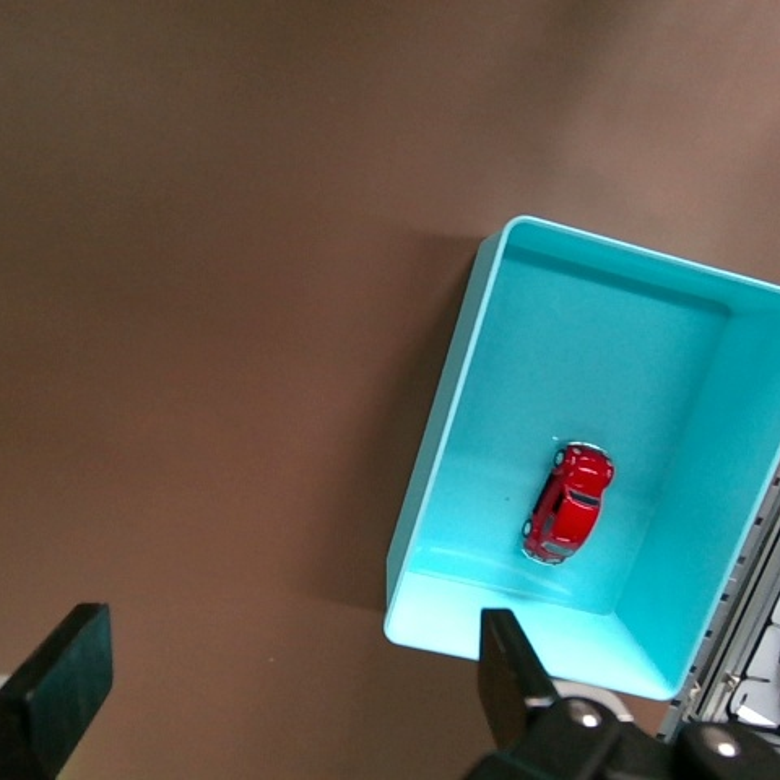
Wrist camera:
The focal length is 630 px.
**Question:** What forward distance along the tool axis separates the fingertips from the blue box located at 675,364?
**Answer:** 333 millimetres.

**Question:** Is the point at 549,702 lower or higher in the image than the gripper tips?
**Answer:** Lower.

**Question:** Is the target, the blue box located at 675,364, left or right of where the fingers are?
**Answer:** Right.

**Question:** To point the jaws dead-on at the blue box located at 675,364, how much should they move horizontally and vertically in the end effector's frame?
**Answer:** Right 276 millimetres / up 43 millimetres.

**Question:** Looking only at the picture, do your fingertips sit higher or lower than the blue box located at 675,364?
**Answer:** Lower.

